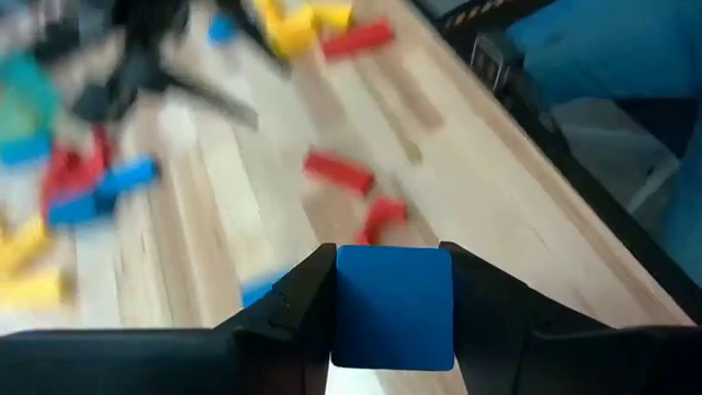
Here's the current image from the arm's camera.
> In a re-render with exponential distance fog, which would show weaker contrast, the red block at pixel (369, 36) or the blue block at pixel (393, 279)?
the red block
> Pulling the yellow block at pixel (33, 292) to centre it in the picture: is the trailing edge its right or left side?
left
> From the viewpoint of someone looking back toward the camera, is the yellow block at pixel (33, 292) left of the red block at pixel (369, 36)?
no
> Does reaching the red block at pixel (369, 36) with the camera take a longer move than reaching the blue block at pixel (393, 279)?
yes
